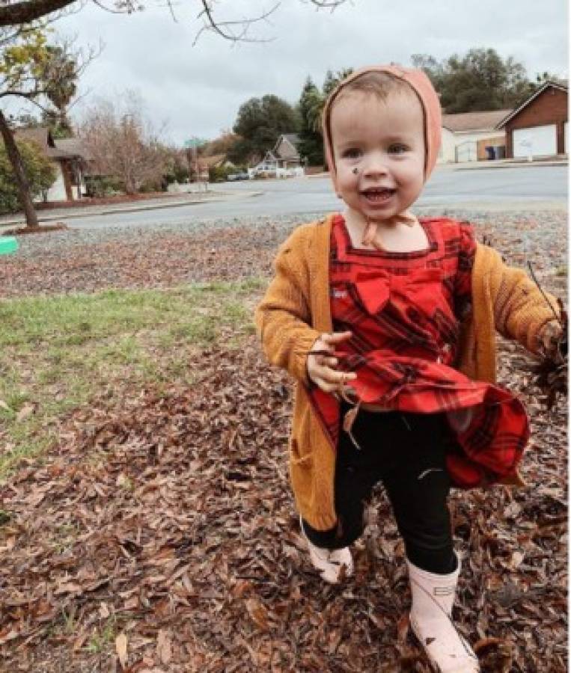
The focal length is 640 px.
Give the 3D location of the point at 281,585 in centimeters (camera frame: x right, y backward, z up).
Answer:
(-1, -222, -86)

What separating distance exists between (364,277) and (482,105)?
2755 inches

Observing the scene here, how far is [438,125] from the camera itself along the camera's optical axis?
1563 mm

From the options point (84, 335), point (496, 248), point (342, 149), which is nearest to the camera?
point (342, 149)

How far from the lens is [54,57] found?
1569cm

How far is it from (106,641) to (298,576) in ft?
2.18

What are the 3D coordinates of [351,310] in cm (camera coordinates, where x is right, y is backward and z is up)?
(16, -160, 6)

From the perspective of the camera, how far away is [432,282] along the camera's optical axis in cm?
159

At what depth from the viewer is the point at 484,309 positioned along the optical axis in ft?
5.33

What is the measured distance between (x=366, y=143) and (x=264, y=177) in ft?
188

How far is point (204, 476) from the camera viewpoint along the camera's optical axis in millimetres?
2908

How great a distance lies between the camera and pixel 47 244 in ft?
44.8

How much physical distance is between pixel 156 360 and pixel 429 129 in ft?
10.1

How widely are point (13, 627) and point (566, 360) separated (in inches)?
77.1

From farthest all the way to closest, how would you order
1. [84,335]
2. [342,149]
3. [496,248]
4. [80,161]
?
1. [80,161]
2. [496,248]
3. [84,335]
4. [342,149]

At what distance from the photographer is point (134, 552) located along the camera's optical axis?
2.49m

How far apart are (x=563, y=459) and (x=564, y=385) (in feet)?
4.84

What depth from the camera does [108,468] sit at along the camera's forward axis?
10.1 feet

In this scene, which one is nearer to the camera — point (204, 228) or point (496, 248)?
point (496, 248)

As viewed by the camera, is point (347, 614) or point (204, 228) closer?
point (347, 614)

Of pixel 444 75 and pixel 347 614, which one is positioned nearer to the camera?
pixel 347 614

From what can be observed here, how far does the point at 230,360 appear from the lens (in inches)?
160

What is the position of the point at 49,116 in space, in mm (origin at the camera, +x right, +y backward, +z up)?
(-6551, -17766, 6105)
